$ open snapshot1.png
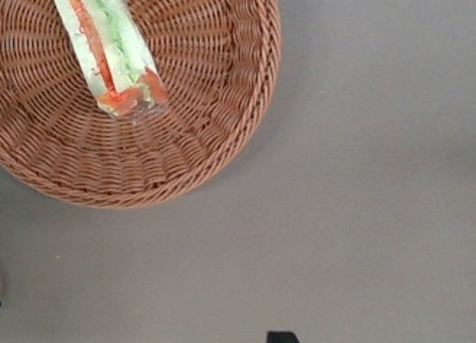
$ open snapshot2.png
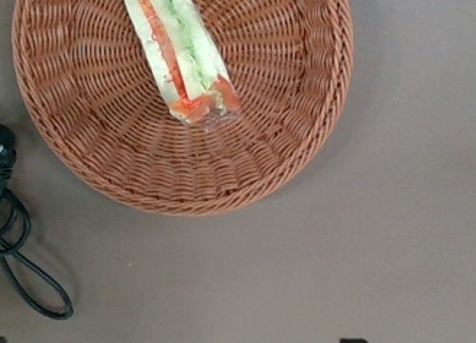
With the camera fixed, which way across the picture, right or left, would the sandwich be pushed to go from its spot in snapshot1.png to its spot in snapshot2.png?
Right
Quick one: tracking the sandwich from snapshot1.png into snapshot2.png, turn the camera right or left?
Right
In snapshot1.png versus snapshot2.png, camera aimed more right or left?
Right
